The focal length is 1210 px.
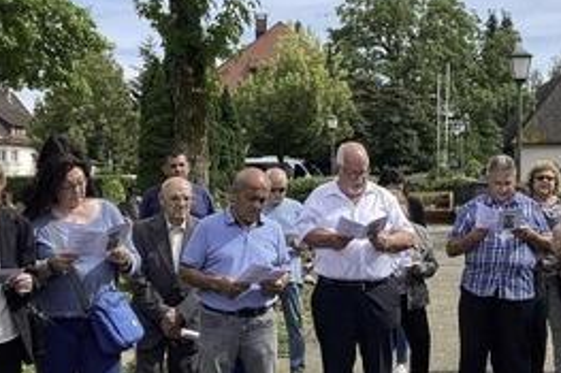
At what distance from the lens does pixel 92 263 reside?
22.6 feet

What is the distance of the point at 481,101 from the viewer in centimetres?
7807

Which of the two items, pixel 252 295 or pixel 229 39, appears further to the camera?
pixel 229 39

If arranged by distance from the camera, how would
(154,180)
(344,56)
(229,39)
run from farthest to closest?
(344,56), (154,180), (229,39)

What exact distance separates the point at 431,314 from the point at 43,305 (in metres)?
10.5

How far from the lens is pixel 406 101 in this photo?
6578 centimetres

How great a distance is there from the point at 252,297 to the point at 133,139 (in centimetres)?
4925

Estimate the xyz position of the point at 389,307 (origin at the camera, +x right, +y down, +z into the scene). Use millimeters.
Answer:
(765, 855, 8425)

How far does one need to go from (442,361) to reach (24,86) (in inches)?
888

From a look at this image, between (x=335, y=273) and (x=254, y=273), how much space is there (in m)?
1.22

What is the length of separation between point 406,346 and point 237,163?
2496cm

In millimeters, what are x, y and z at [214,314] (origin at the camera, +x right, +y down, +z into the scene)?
(-408, 792, 7454)

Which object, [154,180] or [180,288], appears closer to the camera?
[180,288]

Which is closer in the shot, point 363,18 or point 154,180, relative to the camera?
point 154,180

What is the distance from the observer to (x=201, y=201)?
895 cm

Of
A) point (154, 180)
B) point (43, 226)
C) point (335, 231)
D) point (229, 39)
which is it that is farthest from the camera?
point (154, 180)

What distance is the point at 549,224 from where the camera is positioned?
9.81m

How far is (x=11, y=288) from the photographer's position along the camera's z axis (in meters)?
6.44

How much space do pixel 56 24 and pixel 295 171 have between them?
2703cm

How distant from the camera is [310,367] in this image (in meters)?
12.2

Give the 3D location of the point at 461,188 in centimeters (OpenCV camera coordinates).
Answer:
(711, 8, 4709)

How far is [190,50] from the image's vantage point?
11952 mm

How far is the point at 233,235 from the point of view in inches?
297
